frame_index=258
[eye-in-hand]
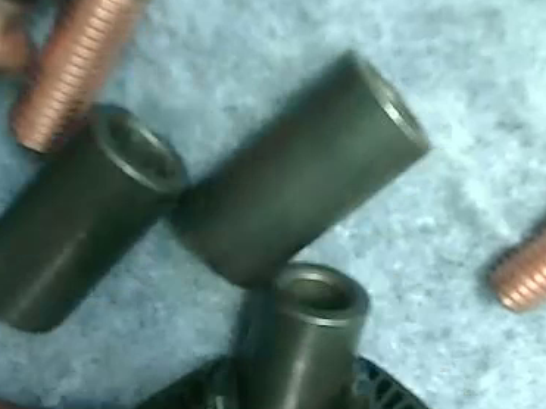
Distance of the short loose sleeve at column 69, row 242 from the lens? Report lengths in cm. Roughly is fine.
9 cm.
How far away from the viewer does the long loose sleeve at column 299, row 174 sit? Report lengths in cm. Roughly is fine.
9 cm.
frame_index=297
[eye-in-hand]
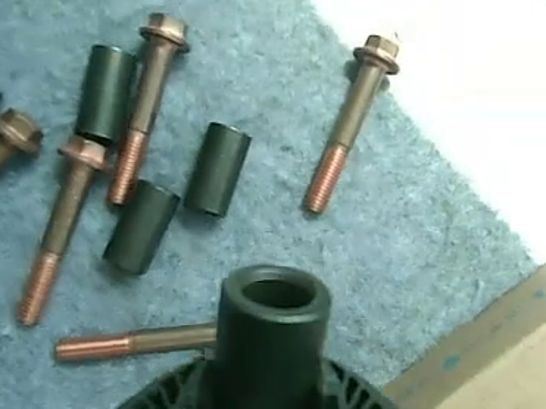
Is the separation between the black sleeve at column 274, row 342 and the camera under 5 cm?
No.
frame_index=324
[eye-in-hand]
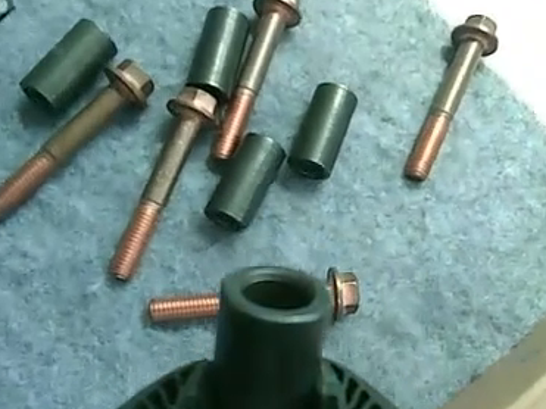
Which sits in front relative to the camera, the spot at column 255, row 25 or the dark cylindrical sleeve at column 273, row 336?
The dark cylindrical sleeve at column 273, row 336.
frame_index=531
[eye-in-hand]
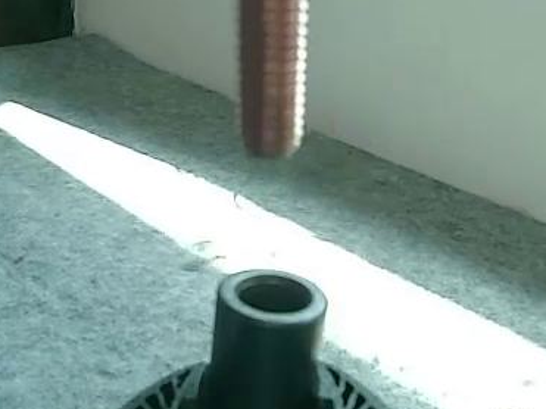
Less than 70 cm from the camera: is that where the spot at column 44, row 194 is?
Yes.
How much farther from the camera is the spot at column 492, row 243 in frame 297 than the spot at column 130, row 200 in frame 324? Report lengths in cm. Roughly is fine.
4 cm.
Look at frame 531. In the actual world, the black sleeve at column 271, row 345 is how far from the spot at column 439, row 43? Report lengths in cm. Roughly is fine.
42 cm.
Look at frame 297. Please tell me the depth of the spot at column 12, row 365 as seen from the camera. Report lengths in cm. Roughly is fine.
25 cm.
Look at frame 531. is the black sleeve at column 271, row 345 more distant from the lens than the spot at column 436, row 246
No.
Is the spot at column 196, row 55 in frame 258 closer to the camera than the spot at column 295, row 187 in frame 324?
Yes.
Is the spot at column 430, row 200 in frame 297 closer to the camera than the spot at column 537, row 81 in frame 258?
No.
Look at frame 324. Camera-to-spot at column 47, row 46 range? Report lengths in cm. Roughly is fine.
26 cm.
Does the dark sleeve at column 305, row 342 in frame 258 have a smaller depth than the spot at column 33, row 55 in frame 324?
Yes.
